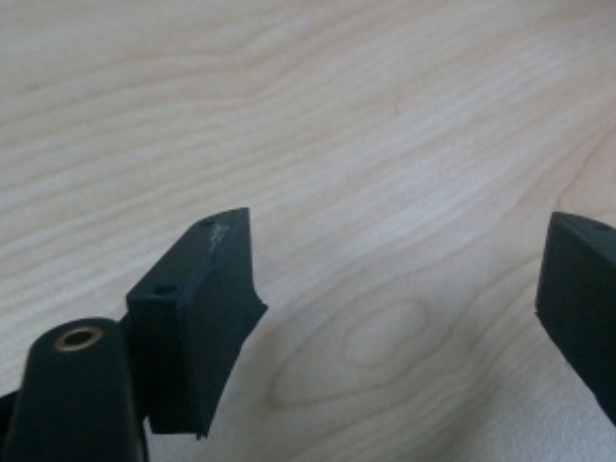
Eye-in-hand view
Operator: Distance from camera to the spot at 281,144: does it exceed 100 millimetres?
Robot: Yes
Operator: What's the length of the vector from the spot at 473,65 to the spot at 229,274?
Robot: The estimated distance from the spot at 229,274 to the spot at 473,65 is 13.6 centimetres.
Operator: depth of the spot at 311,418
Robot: The spot at 311,418 is at a depth of 10.2 centimetres.
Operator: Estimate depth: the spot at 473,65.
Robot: The camera sees the spot at 473,65 at a depth of 17.1 centimetres.
